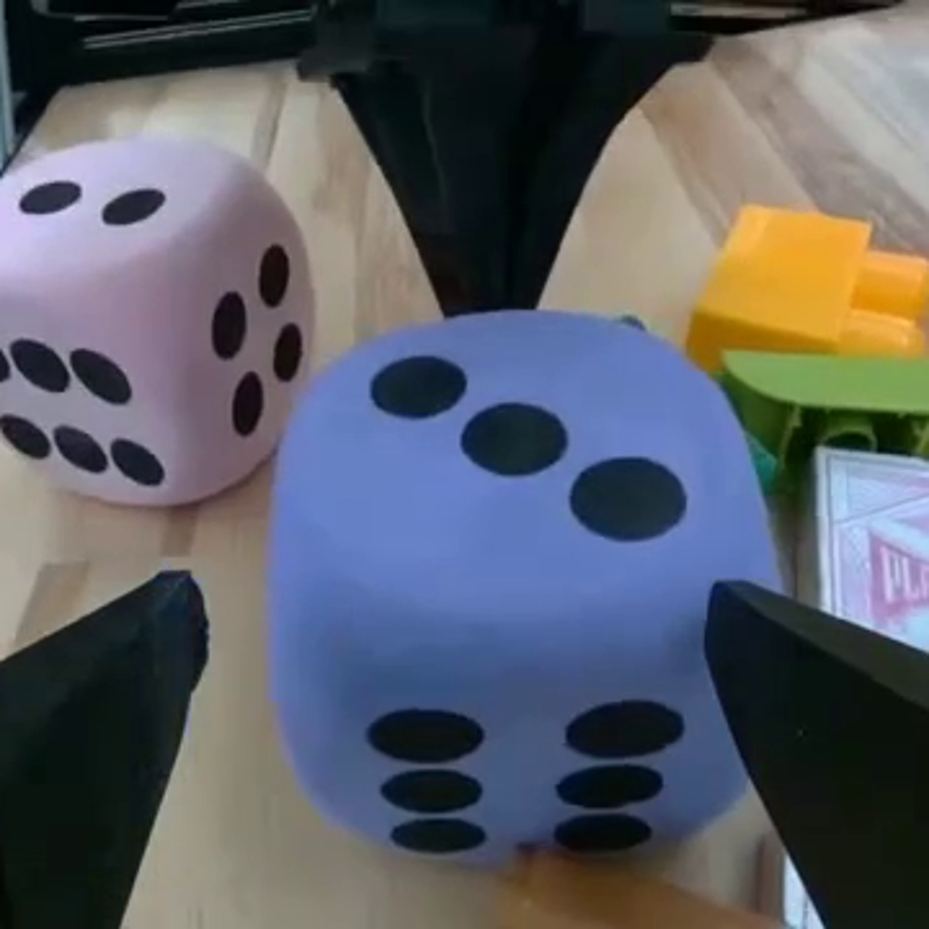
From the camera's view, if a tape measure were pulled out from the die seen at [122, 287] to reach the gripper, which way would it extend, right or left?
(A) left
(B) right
(B)
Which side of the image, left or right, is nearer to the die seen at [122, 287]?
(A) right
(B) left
(B)
